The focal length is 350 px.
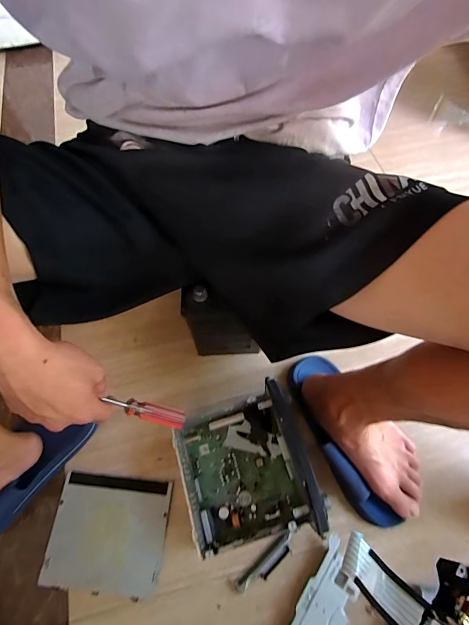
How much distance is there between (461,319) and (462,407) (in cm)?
10.9

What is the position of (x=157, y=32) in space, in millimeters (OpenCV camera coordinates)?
(-50, -182, 227)

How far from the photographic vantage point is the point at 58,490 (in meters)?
0.568

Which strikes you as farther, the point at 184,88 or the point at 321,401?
the point at 321,401

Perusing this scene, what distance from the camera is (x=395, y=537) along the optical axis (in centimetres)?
53.1

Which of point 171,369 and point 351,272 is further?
point 171,369

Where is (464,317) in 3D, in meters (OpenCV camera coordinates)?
(0.189, 0.004, 0.286)

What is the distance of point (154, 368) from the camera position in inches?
25.59

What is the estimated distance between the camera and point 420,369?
0.388 metres

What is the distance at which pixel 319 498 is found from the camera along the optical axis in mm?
461

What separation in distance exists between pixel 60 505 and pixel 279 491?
346 millimetres

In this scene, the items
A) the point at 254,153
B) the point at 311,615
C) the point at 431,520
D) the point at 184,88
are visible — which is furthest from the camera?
the point at 431,520

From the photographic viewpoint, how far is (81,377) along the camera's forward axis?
0.335m

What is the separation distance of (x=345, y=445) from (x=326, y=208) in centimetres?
35.4

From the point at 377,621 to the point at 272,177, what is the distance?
0.604 m

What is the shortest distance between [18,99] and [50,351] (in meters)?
1.087

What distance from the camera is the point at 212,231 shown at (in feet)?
1.238

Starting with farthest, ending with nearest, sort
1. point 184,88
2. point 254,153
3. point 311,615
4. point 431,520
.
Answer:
point 431,520, point 311,615, point 254,153, point 184,88

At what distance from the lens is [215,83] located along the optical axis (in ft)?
0.982

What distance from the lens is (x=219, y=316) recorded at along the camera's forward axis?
1.708 ft

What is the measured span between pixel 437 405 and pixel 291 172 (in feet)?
0.944

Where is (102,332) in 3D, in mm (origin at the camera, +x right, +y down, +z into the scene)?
(-256, 38, 678)

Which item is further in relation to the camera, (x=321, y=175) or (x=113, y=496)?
(x=113, y=496)
